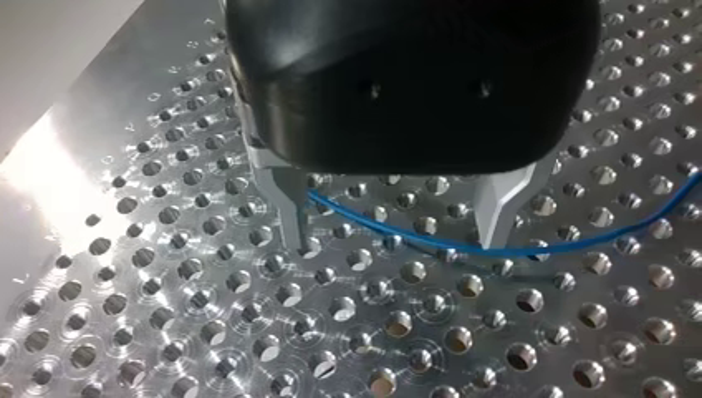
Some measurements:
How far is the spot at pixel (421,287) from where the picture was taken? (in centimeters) Maybe 17.6 cm.
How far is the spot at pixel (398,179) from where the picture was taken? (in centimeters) Maybe 20.3 cm.
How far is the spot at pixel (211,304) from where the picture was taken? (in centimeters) Maybe 18.0 cm.
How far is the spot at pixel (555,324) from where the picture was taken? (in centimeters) Maybe 16.5 cm.
